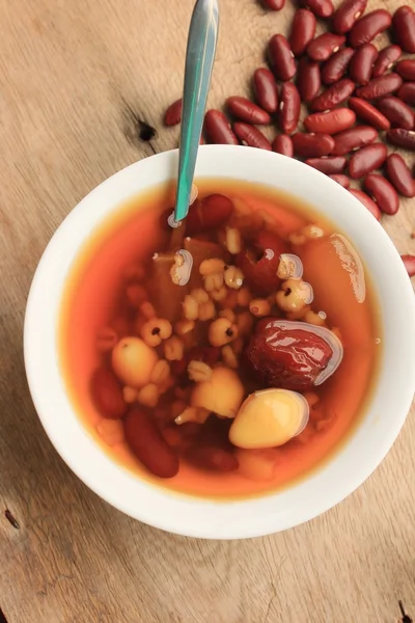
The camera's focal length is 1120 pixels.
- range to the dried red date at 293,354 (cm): 34.9
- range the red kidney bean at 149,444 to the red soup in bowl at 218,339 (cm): 4.1
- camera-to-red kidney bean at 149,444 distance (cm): 34.9
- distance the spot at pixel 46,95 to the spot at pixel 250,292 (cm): 10.1
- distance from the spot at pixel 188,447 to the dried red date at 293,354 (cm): 4.5
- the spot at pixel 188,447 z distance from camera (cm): 35.8
